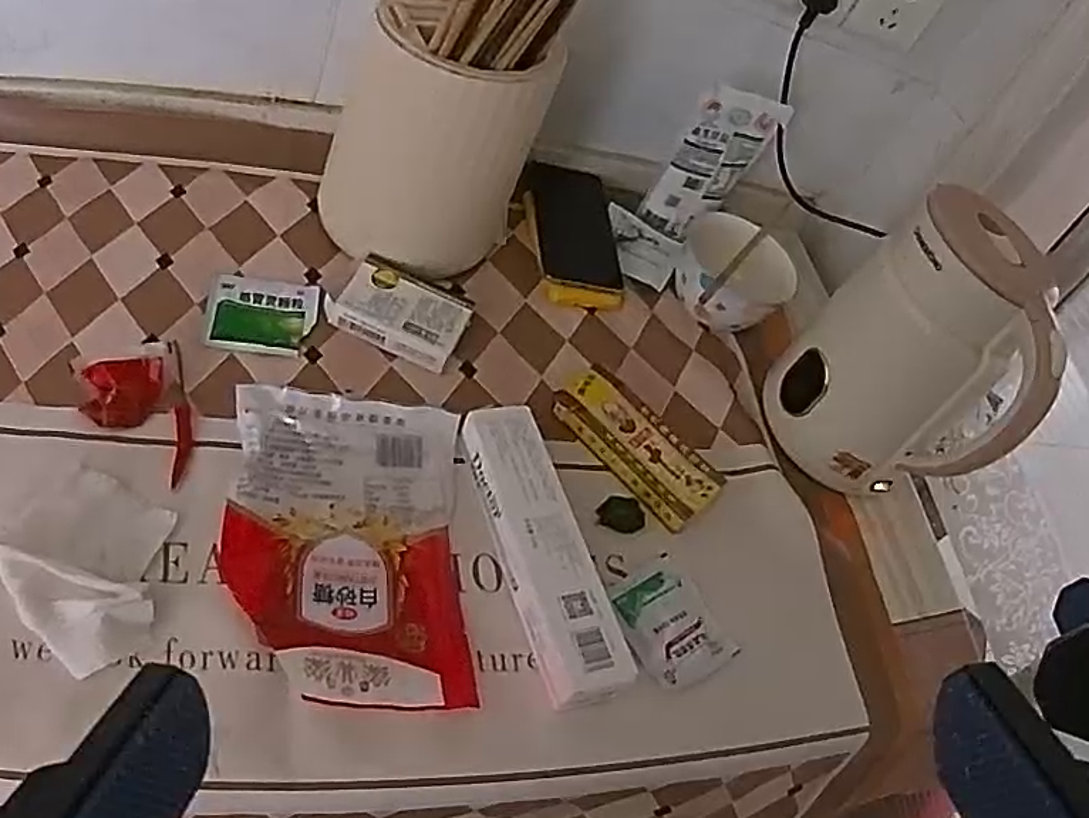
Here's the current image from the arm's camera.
(1) In the camera image, which way should you not move to go from the crumpled tissue toward the phone, right or left? Answer in JSON.
Solution: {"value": "left"}
(2) Which direction, right or left from the camera's perspective, does the phone travel if someone pushes it directly away from the red wrapper? Answer in JSON.
Solution: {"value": "right"}
(3) After flipping this image so top swaps with bottom, is the cup on the right or left? Answer in JSON.
Solution: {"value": "right"}
(4) If the camera image were flipped horizontally, on which side of the red wrapper would the cup appear, right or left? Answer in JSON.
Solution: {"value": "left"}
(5) If the plugged-in kettle stays put and the crumpled tissue is nudged sideways toward it, is the crumpled tissue nudged left or right? Answer in JSON.
Solution: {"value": "right"}
